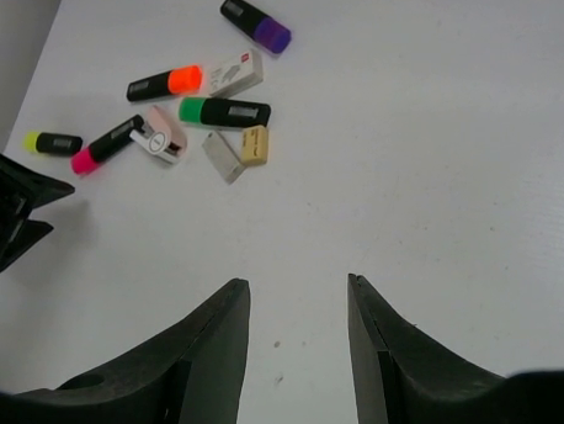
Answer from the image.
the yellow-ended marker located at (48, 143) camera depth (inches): 24.1
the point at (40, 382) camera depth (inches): 21.0
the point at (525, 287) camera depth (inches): 11.7
